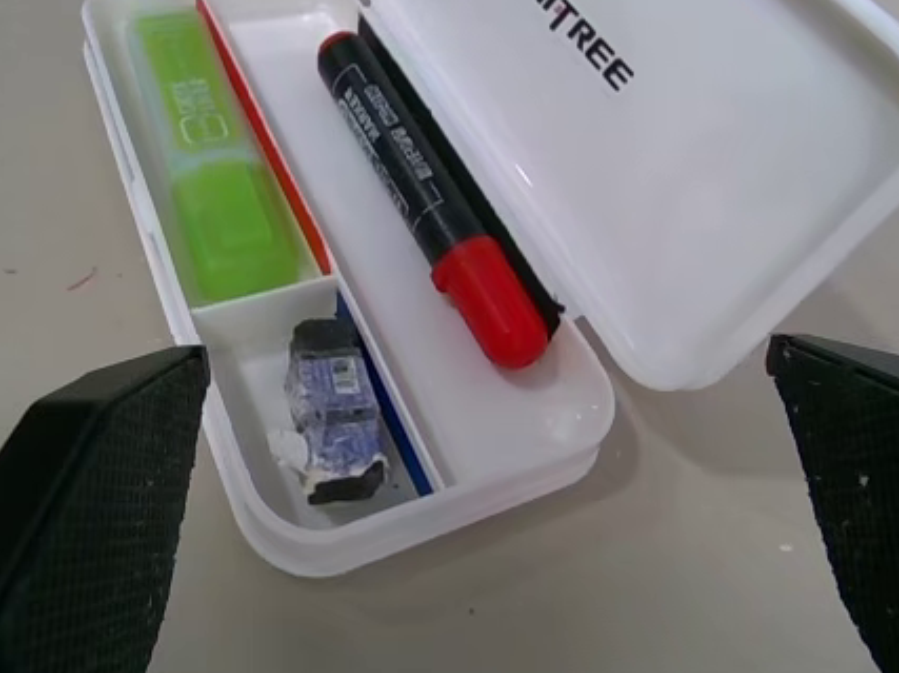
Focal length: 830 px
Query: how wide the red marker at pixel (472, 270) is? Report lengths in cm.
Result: 1.6 cm
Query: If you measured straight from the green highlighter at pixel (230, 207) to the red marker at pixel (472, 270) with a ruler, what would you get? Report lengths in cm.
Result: 6.4 cm
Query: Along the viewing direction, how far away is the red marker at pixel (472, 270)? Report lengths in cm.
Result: 21.0 cm
